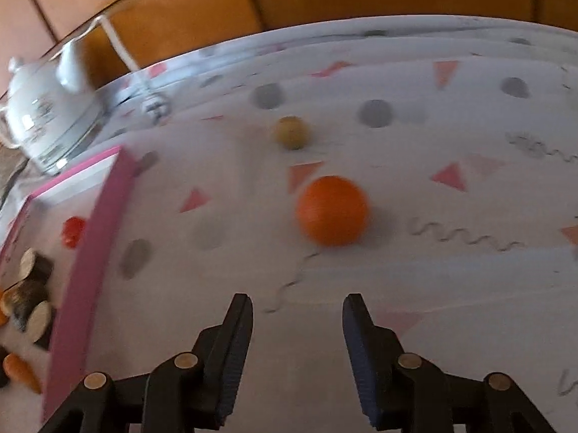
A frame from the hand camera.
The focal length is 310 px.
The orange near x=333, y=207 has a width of 1.5 in.
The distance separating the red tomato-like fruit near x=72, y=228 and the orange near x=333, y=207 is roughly 8.4 in.
